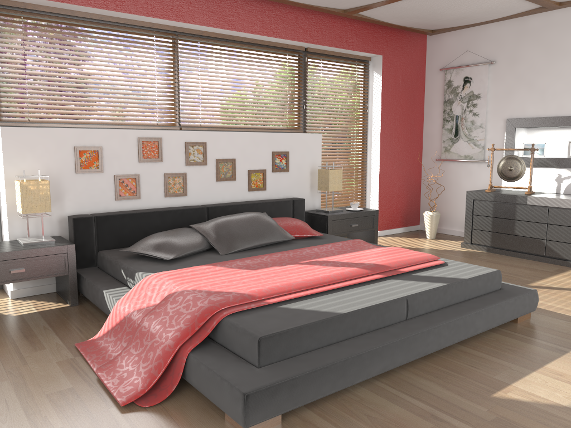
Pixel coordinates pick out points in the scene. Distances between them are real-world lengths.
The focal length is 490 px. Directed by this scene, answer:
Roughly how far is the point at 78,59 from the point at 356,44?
2.89 m

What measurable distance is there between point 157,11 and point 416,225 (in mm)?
4019

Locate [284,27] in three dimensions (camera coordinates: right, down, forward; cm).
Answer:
(-1, -180, 478)

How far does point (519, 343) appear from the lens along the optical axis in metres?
2.73

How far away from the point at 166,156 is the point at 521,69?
3791mm

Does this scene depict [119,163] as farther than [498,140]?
No

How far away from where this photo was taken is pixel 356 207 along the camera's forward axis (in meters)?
5.03

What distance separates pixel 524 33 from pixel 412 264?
136 inches

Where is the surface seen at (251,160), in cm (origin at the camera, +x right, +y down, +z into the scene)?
(-32, -50, 460)

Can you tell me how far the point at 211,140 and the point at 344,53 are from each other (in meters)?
2.10

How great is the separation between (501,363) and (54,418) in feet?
6.74

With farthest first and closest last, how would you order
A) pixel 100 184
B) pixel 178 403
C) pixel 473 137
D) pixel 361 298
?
1. pixel 473 137
2. pixel 100 184
3. pixel 361 298
4. pixel 178 403

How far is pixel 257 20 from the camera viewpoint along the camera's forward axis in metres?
4.59

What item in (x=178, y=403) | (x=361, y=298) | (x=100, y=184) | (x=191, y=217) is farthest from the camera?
(x=191, y=217)

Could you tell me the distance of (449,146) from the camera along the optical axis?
5.95m

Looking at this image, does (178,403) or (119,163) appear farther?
(119,163)

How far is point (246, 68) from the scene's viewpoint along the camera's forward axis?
188 inches

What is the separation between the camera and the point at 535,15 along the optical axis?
16.6 feet

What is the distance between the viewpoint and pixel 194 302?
2.35 meters

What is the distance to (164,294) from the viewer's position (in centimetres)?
260

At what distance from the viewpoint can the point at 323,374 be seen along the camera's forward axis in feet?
6.59

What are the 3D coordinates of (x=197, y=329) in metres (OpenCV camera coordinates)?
(-0.39, 0.51, 2.19)

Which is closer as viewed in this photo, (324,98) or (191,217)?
(191,217)
